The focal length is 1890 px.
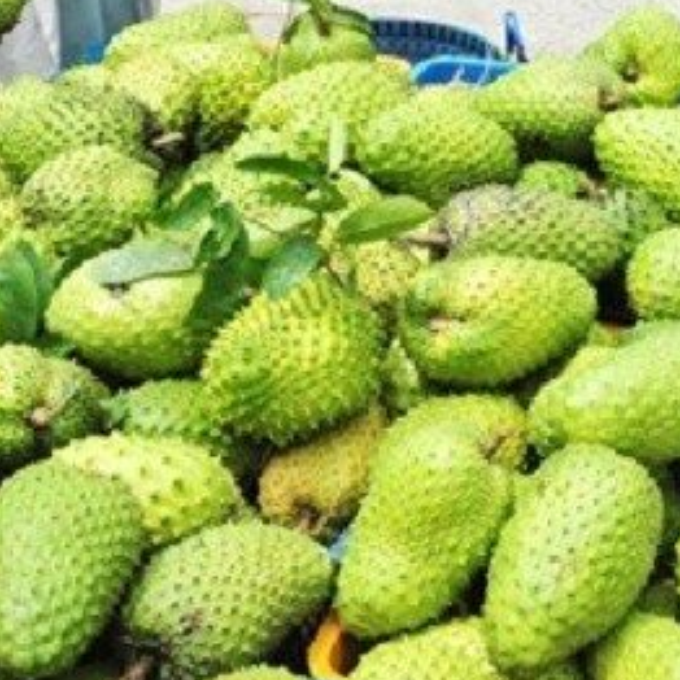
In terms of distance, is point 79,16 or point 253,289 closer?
point 253,289

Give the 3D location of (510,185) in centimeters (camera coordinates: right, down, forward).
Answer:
(22, -20, 245)

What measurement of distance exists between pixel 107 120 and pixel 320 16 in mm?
486

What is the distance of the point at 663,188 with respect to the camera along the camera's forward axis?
2422 mm

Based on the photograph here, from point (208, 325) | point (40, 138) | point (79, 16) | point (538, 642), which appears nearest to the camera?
point (538, 642)

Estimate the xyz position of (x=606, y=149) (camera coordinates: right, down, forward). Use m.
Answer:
(0.35, -0.25, 2.49)

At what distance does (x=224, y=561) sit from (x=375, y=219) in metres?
0.46

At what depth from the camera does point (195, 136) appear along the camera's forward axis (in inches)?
108

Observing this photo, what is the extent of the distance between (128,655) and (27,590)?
0.49 feet

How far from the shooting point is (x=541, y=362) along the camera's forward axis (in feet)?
7.14

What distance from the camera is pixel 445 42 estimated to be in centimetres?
395

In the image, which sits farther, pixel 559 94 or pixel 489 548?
pixel 559 94

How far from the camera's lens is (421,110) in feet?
8.02

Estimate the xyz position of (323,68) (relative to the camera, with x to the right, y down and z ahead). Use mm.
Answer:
(-24, -382, 2656)

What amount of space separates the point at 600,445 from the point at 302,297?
0.39 m

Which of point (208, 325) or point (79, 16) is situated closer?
point (208, 325)

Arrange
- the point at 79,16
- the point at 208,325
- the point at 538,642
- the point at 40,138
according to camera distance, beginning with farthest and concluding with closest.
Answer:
the point at 79,16 > the point at 40,138 > the point at 208,325 > the point at 538,642

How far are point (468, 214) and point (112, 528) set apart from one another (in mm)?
662

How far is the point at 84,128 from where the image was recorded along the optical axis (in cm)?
254

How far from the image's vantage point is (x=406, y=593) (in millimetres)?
1899

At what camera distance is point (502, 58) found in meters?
3.45

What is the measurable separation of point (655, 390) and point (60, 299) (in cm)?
71

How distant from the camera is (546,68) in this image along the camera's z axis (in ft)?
8.53
